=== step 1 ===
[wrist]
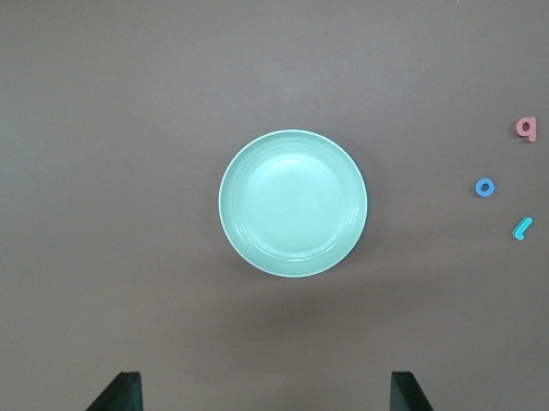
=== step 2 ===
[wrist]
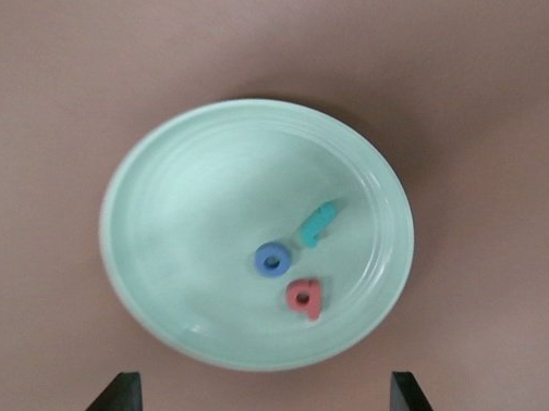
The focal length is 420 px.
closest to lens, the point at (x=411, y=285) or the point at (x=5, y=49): The point at (x=5, y=49).
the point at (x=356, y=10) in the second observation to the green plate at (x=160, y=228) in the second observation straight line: 182 mm.
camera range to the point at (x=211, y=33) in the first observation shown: 565 mm.
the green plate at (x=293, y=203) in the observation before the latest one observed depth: 579 mm.
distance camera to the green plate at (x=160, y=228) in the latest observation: 287 mm.
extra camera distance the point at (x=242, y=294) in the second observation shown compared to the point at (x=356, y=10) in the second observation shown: 68 mm.
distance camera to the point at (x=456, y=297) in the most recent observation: 312 mm.
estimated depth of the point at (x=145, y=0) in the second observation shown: 238 mm.
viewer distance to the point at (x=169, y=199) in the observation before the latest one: 599 mm.
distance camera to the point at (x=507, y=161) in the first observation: 552 mm.
